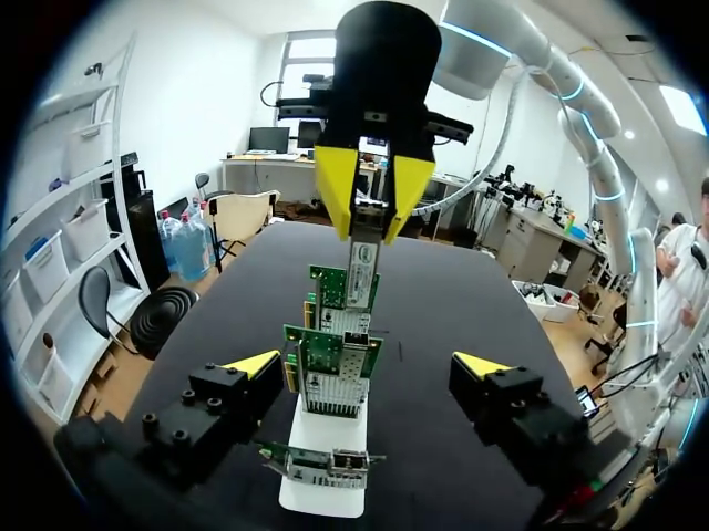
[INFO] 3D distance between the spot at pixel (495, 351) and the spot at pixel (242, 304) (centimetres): 43.4
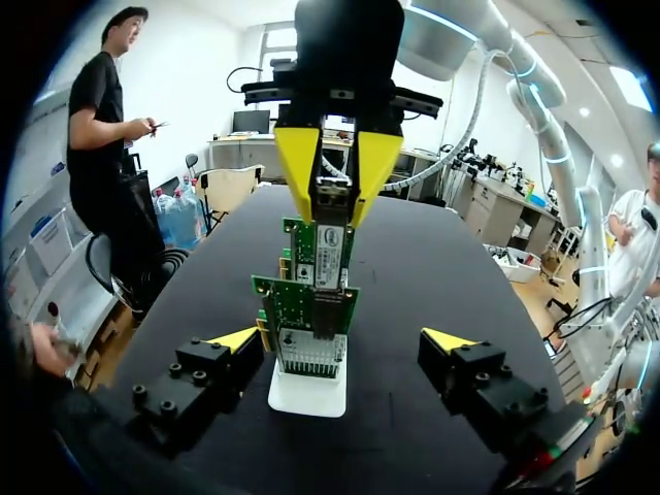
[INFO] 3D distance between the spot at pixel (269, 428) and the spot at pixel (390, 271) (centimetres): 31.2
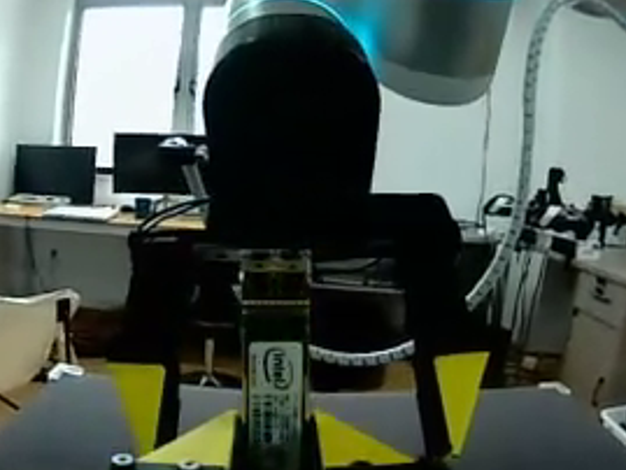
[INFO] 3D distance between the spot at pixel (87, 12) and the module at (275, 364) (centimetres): 350.1
